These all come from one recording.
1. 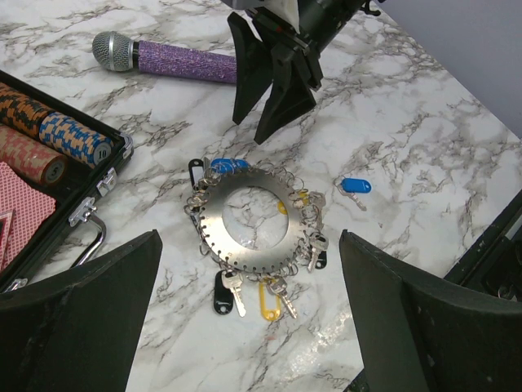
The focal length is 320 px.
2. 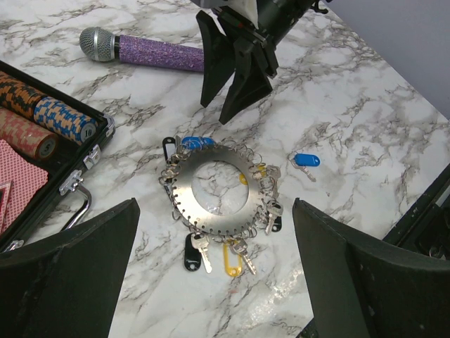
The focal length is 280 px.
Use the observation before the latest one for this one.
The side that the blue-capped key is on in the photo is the right.
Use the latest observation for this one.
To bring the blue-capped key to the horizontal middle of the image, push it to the left.
